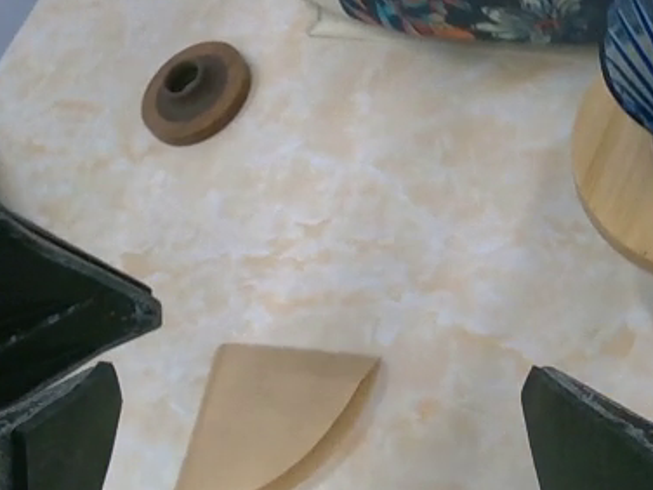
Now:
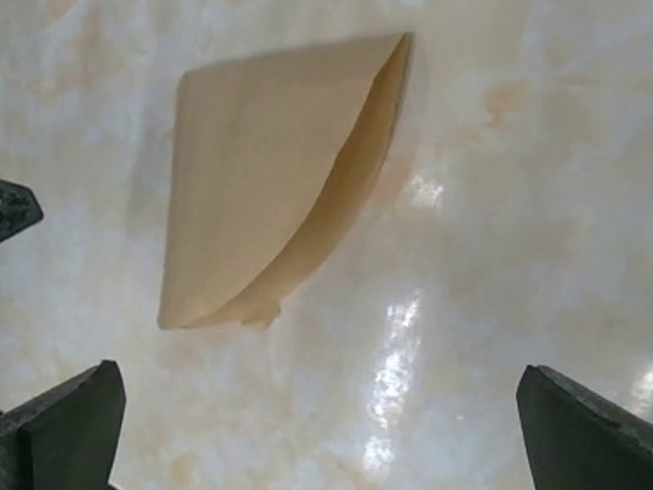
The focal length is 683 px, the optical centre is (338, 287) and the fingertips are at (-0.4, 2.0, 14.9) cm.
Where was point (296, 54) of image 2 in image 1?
[306, 352]
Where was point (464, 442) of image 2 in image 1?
out of view
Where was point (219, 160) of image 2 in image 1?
[242, 406]
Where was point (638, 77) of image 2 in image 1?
[500, 412]
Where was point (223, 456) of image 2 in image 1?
out of view
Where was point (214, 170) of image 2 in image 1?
[237, 411]
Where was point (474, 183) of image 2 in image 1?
[404, 452]
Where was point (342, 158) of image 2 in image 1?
[334, 425]
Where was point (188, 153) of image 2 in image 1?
[215, 395]
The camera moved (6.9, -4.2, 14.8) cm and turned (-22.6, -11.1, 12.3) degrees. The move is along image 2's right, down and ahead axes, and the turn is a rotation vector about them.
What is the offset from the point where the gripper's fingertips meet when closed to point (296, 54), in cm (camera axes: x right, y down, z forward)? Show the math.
Match in image 1: (306, 352)
Lens distortion: small
Without the rotation = (306, 352) rotated by (22.6, 11.1, -12.3) degrees = (426, 67)
Parallax in x = 426 - 296 = 130 px
Pixels from centre = 426 - 338 = 88 px
Depth = (focal length × move right - pixels from centre × move ahead) / parallax = (683 × 6.9 - 88 × 14.8) / 130 = (4712.7 - 1302.4) / 130 = 3410.3 / 130 = 26.2 cm
Right of the camera = (x - centre x) × depth / focal length = (296 - 338) × 26.2 / 683 = -1.6 cm
Down from the camera = (y - centre y) × depth / focal length = (54 - 287) × 26.2 / 683 = -8.9 cm
From the fingertips = (right, down, depth) - fingertips = (-1.6, -8.9, 26.2) - (-0.4, 2.0, 14.9) = (-1.2, -10.9, 11.3) cm
Between the fingers? no
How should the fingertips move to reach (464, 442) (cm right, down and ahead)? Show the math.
Match in image 1: out of view, so can't triangulate
Estimated depth ≈ 23.2 cm
Right of the camera = (x - centre x) × depth / focal length = (464 - 338) × 23.2 / 683 = 4.3 cm
Down from the camera = (y - centre y) × depth / focal length = (442 - 287) × 23.2 / 683 = 5.3 cm
From the fingertips = (right, down, depth) - fingertips = (4.3, 5.3, 23.2) - (-0.4, 2.0, 14.9) = (4.7, 3.3, 8.3) cm
Between the fingers? no
